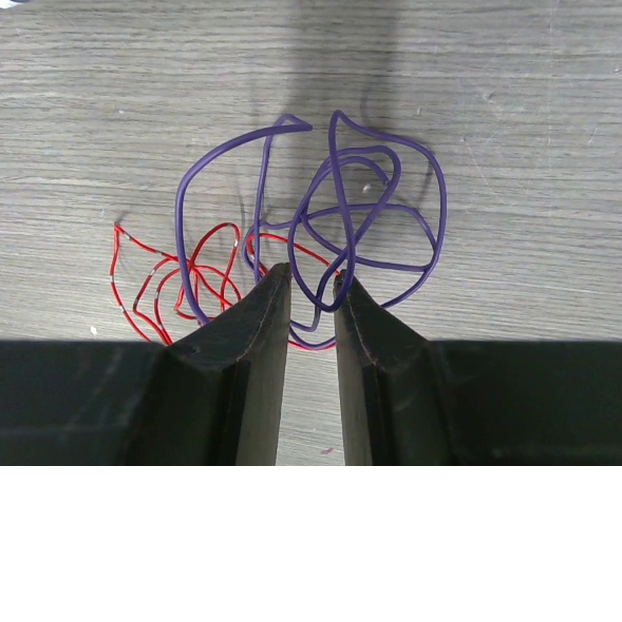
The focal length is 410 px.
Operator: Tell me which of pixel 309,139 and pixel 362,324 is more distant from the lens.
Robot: Pixel 309,139.
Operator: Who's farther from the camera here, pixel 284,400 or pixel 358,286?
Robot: Pixel 284,400.
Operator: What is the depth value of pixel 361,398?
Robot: 6.0 cm.
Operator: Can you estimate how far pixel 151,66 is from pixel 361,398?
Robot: 12.7 cm.
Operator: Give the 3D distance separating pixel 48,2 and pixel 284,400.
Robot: 20.4 cm.
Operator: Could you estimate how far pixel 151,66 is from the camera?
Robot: 13.8 cm.
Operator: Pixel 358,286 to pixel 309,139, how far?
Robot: 5.3 cm.
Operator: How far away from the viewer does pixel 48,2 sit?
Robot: 13.3 cm.
